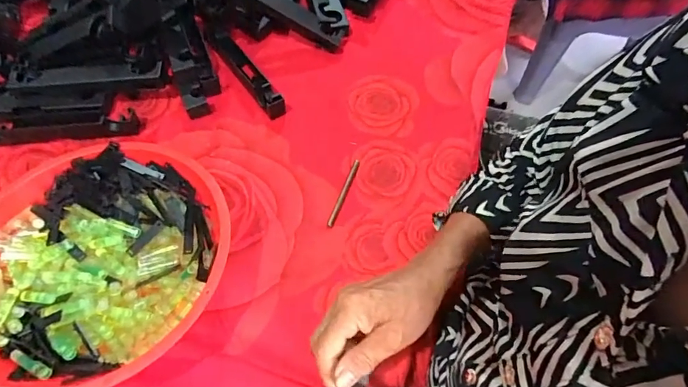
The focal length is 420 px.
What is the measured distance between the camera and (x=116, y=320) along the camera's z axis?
15.30 inches

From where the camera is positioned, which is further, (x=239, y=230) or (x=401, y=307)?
(x=239, y=230)

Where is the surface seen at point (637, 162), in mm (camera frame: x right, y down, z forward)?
(171, -18, 245)

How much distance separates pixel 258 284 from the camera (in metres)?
0.44

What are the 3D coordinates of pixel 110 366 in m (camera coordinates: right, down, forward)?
(-0.199, 0.148, 0.358)

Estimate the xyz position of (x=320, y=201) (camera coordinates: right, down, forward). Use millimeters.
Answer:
(-28, 9, 503)

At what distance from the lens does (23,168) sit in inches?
20.92

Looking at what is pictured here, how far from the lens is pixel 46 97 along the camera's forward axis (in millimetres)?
568

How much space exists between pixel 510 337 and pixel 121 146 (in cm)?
41.9

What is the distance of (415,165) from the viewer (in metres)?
0.53

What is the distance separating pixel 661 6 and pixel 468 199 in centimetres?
83.9

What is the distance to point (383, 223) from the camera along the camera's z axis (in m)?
0.49

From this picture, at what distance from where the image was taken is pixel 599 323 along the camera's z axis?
22.3 cm

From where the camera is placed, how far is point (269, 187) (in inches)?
20.24

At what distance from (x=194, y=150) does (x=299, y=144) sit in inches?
5.30

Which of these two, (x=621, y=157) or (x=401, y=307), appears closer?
(x=621, y=157)

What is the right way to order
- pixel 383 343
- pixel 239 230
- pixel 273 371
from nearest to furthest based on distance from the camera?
pixel 383 343 < pixel 273 371 < pixel 239 230

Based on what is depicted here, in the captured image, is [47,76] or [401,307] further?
[47,76]

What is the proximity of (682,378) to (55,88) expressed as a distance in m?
0.69

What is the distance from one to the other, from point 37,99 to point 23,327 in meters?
0.34

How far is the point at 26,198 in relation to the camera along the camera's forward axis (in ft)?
1.43

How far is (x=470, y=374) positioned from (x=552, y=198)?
160mm

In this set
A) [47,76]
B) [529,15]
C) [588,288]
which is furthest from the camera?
[529,15]
